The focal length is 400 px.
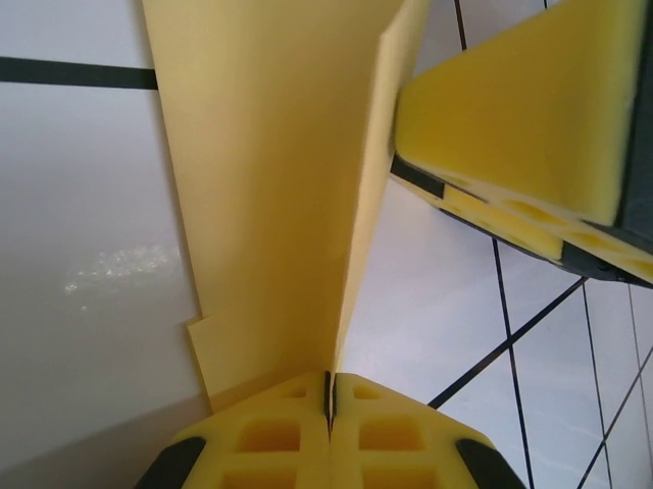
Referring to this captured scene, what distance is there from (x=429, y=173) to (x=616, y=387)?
0.273 m

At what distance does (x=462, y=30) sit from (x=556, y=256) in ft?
0.321

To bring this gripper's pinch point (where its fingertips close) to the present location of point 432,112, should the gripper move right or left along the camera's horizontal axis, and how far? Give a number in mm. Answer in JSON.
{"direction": "right", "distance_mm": 18}

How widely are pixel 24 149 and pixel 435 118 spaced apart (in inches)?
2.71

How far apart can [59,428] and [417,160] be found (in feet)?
0.252

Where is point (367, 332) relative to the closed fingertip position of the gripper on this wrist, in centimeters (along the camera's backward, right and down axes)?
(-1.9, 1.1, -1.0)

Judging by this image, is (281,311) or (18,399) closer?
(18,399)

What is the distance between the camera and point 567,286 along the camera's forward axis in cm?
21.7

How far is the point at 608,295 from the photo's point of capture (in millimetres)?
266

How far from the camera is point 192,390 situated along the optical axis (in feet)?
0.259

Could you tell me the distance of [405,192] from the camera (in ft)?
0.418

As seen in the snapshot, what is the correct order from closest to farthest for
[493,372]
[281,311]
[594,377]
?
[281,311]
[493,372]
[594,377]

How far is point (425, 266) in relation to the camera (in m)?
0.132

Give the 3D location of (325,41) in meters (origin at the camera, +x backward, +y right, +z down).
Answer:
(-0.105, 0.000, -0.054)

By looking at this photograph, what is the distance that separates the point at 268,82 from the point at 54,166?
4.9 cm

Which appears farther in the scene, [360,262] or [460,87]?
[360,262]

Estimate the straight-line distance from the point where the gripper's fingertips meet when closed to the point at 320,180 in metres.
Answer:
0.051

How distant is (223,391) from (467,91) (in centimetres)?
7.4

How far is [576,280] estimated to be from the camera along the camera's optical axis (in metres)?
0.227

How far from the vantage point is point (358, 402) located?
7.5cm

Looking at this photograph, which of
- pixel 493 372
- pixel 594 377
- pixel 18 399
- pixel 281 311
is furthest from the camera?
pixel 594 377

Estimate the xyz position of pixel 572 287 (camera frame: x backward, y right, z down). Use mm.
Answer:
(-222, 138, 23)

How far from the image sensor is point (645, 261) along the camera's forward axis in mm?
66

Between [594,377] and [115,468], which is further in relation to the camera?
[594,377]

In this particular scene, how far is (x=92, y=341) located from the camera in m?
0.068

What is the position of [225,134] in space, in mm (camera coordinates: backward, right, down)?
(-86, -21, -24)

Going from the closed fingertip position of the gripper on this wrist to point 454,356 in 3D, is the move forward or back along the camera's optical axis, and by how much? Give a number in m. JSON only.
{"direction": "forward", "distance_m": 0.047}
